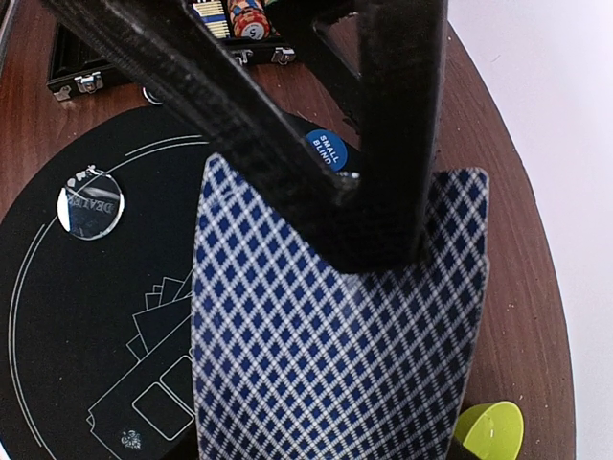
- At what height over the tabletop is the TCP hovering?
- 7 inches
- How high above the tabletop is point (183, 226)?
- 0 inches
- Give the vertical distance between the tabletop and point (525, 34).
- 4 inches
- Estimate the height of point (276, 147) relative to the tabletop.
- 9 inches
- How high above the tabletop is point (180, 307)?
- 0 inches
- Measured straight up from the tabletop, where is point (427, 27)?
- 10 inches
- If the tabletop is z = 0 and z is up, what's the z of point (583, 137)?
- 5 inches
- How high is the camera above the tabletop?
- 11 inches
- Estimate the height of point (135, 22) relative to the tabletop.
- 10 inches
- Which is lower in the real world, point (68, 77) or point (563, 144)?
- point (68, 77)
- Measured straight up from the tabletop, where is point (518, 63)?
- 3 inches
